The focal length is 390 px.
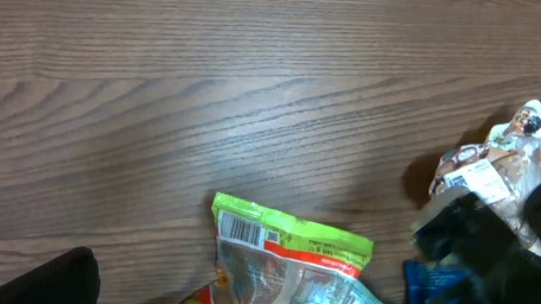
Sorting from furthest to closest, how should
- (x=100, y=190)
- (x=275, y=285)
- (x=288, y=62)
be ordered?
(x=288, y=62) > (x=100, y=190) > (x=275, y=285)

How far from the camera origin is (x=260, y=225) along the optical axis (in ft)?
1.01

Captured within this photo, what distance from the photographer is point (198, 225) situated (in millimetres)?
337

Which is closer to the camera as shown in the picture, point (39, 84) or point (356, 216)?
point (39, 84)

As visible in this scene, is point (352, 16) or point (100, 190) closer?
point (100, 190)

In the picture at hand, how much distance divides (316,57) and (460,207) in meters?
0.19

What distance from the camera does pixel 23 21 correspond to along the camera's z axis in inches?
12.30

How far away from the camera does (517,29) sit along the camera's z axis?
0.40 metres

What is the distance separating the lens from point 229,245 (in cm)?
30.2

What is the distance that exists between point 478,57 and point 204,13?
0.943 feet

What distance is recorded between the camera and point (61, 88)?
1.042ft

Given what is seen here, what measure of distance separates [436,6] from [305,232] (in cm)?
27.0

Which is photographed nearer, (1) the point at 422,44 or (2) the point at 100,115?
(2) the point at 100,115

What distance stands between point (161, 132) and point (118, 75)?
5.9cm

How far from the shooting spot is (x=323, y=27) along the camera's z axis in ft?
1.18

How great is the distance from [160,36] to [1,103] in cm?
13.2

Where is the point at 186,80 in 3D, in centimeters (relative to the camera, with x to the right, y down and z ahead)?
(-7.2, -6.2, 33.7)

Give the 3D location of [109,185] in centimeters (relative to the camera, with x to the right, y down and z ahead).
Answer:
(-13.0, 2.7, 32.4)

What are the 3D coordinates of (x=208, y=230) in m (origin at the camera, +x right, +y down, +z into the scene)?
(-0.053, 0.068, 0.339)

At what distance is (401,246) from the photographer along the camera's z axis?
1.227ft

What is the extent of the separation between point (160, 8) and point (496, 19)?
0.35 m

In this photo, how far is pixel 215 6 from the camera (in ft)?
1.12

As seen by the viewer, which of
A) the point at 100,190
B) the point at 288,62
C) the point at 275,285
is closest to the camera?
the point at 275,285
